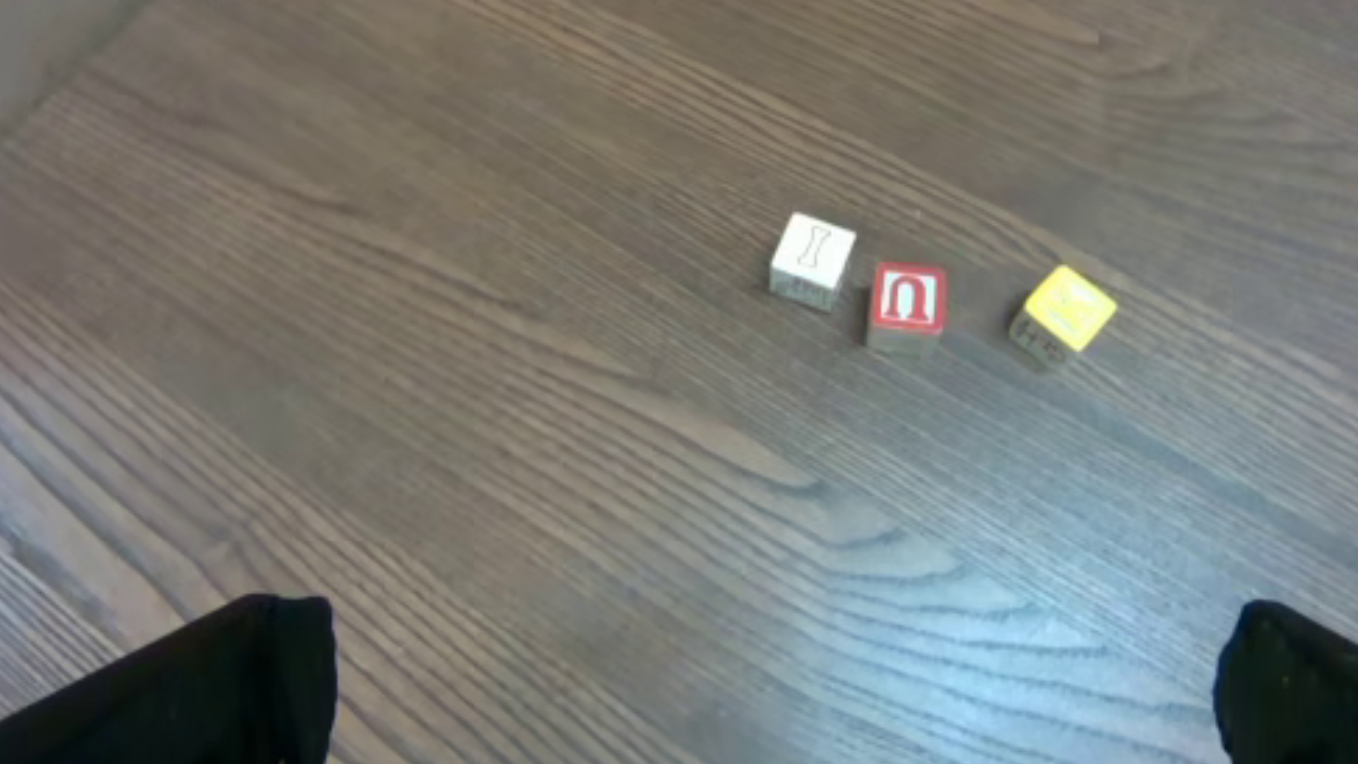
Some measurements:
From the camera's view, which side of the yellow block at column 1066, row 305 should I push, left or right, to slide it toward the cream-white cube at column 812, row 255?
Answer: right
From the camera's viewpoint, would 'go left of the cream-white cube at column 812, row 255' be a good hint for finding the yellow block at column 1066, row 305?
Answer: no
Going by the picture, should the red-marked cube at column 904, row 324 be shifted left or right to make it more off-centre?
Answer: right
